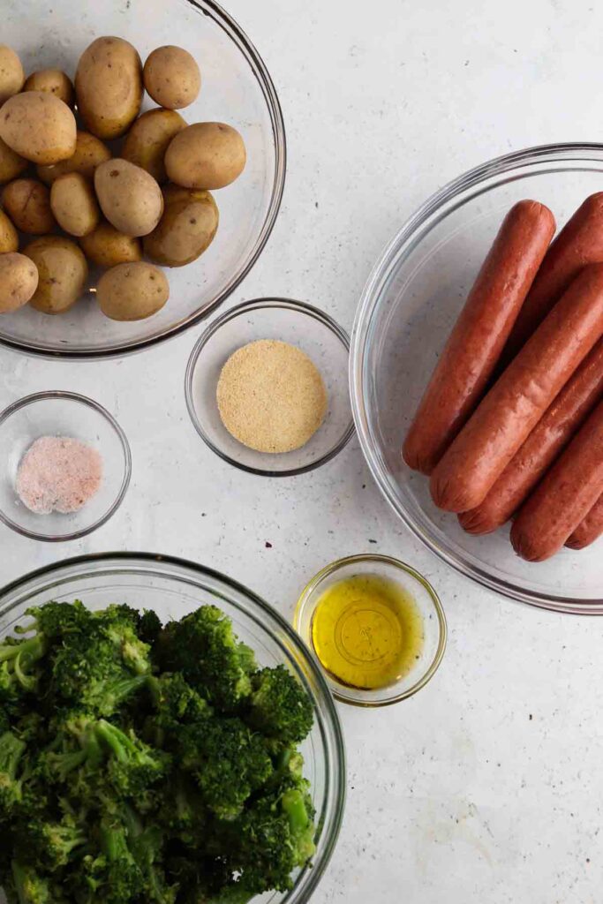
The breadth of the small bowl of garlic powder at (272, 387) is about 9.3 cm.
The small glass bowl at (293, 333) has a depth from the camera of 71.2 cm.
The length of the red sausage at (478, 334) is about 14.3 cm.
